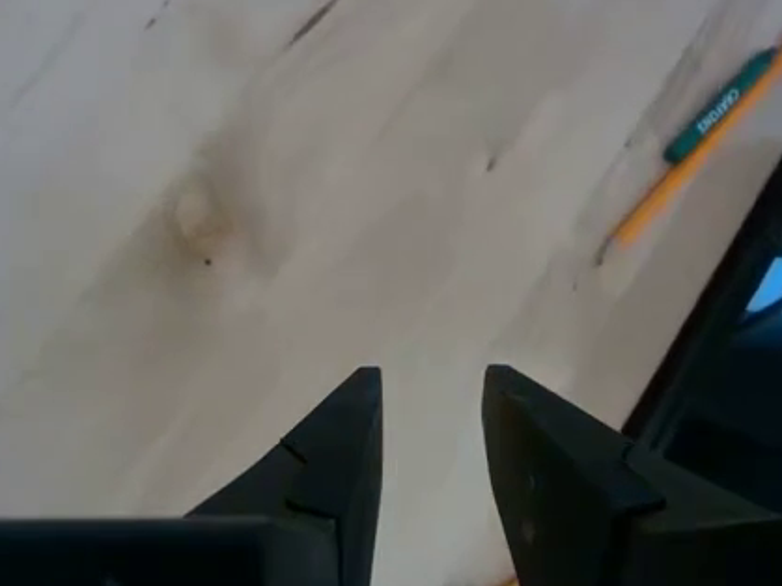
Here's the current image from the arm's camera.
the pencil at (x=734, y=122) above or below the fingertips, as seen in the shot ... above
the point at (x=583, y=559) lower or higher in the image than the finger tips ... lower
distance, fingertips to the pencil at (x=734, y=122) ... 28.0 centimeters
